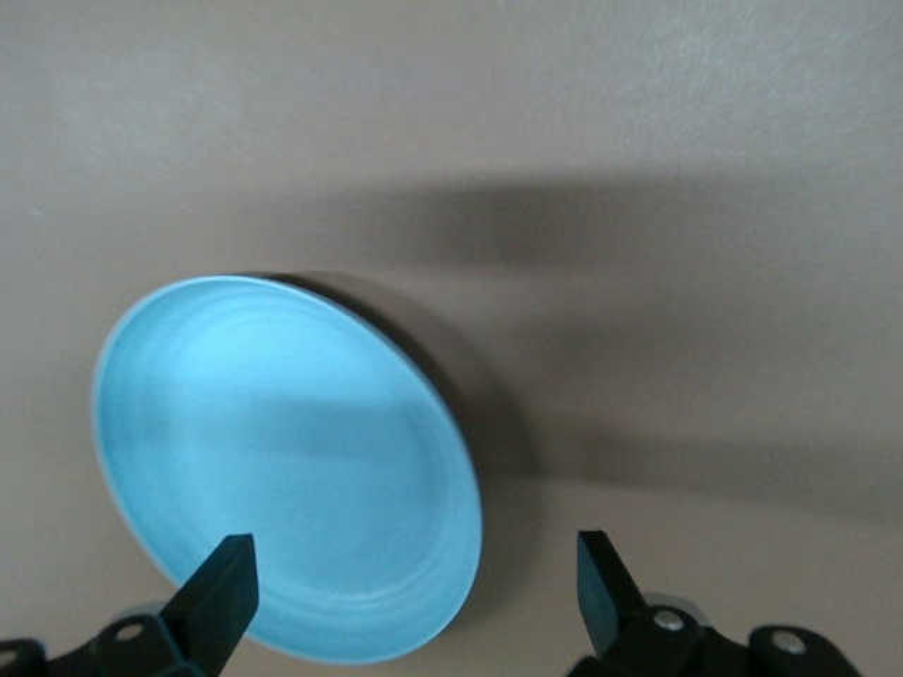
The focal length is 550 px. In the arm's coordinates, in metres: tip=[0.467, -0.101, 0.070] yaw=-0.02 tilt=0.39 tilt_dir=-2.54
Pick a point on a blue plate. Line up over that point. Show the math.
Blue plate: at (284, 467)
Where the gripper would land: (486, 421)
Offset right in the picture ≈ -0.103 m
Offset up in the picture ≈ -0.039 m
Picture right, in the arm's axes = (cos(yaw), sin(yaw)) = (cos(-0.02), sin(-0.02)) = (1.000, -0.020)
Picture up, in the arm's axes = (-sin(yaw), cos(yaw)) = (0.020, 1.000)
Move = offset right × picture right + offset up × picture up = -0.103 × (1.000, -0.020) + (-0.039) × (0.020, 1.000) = (-0.104, -0.037) m
New position = tip + move = (0.467, -0.101) + (-0.104, -0.037) = (0.363, -0.138) m
Length of the move = √((-0.104)² + (-0.037)²) = 0.110 m
Lined up to begin with (within 0.02 m)? 0.110 ≥ 0.02, so no
